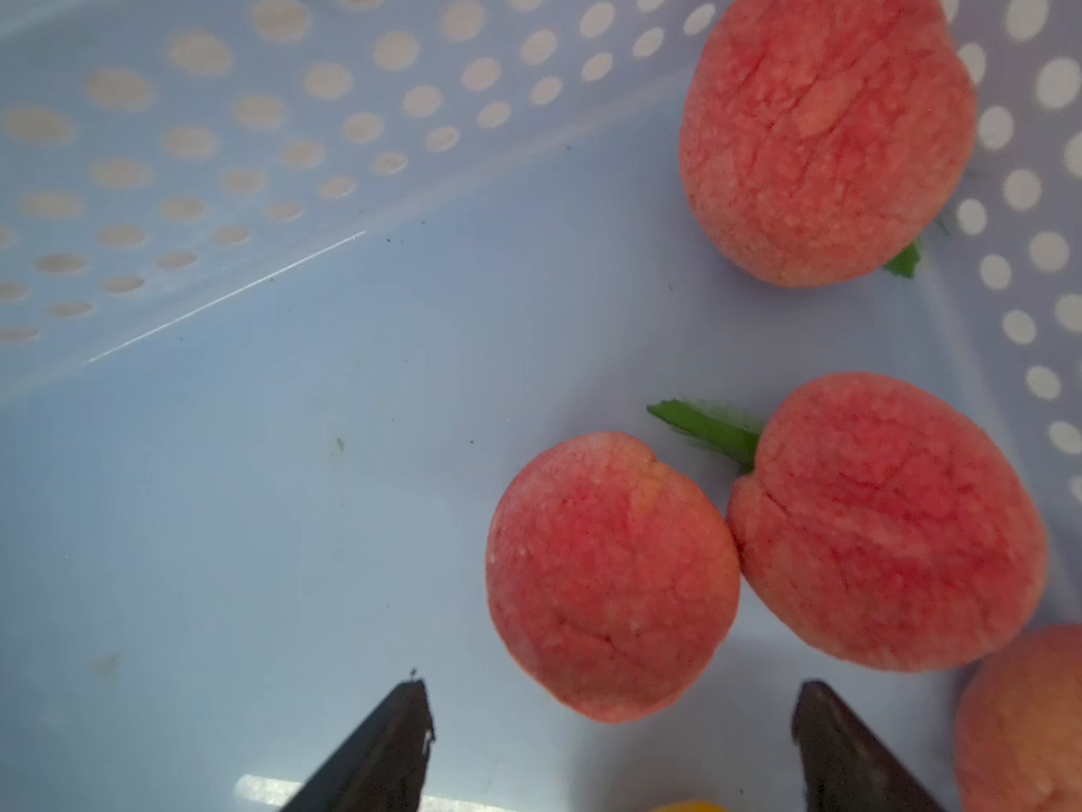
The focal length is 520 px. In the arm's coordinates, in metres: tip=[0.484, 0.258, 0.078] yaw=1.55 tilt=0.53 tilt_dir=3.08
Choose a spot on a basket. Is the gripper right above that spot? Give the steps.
Basket: at (122, 136)
Spot straight below the gripper: (610, 707)
Gap right in the picture ≈ -0.087 m
Gap up in the picture ≈ 0.095 m
Picture right, in the arm's axes = (cos(yaw), sin(yaw)) = (cos(1.55), sin(1.55)) = (0.021, 1.000)
Picture up, in the arm's axes = (-sin(yaw), cos(yaw)) = (-1.000, 0.021)
Move = gap right * picture right + gap up * picture up = -0.087 * (0.021, 1.000) + 0.095 * (-1.000, 0.021) = (-0.097, -0.085) m
Goal = tip + move = (0.484, 0.258) + (-0.097, -0.085) = (0.387, 0.173) m
Length of the move = sqrt((-0.097)^2 + (-0.085)^2) = 0.129 m
Lined up (within 0.02 m)? 0.129 >= 0.02, so no
